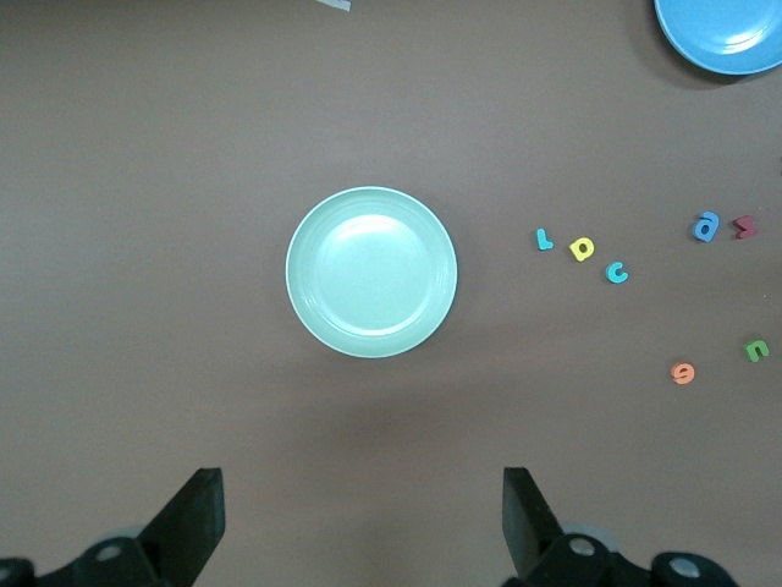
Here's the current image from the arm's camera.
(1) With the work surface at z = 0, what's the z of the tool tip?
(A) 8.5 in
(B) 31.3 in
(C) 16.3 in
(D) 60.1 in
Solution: C
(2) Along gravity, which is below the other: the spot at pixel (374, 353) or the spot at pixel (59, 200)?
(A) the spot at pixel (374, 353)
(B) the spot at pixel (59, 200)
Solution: B
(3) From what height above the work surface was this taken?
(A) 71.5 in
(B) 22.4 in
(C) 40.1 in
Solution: B
